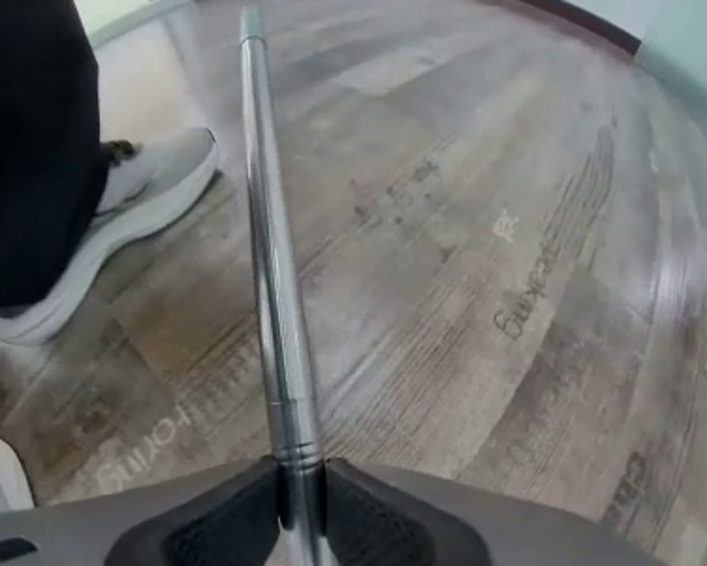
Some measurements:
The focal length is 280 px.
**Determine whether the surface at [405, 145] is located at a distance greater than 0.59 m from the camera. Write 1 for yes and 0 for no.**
0

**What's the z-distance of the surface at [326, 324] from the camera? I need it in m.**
Looks like 0.197 m.

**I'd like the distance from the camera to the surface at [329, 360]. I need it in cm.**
The camera is 18.5 cm from the surface at [329, 360].

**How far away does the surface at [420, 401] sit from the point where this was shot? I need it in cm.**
About 17.3 cm.

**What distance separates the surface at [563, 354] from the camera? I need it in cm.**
Close to 19.6 cm.

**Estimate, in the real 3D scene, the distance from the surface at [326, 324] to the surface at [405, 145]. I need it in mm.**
They're about 217 mm apart.

